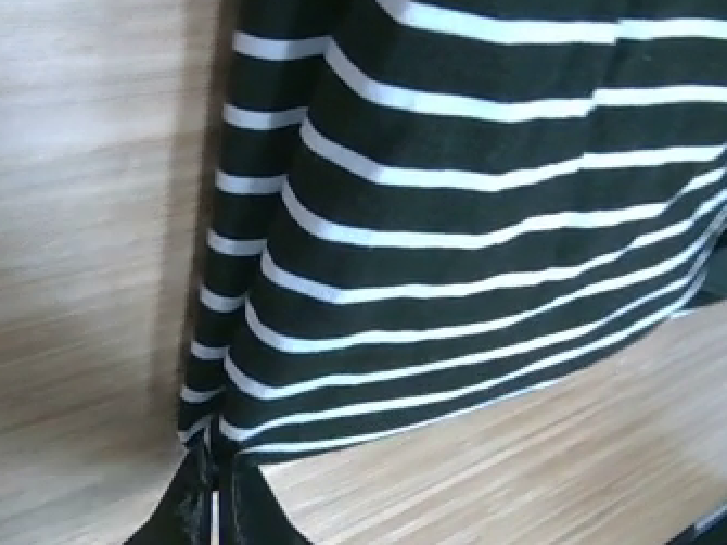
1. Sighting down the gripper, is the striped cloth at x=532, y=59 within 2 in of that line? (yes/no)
no
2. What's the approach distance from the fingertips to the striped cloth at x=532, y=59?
1.2 in
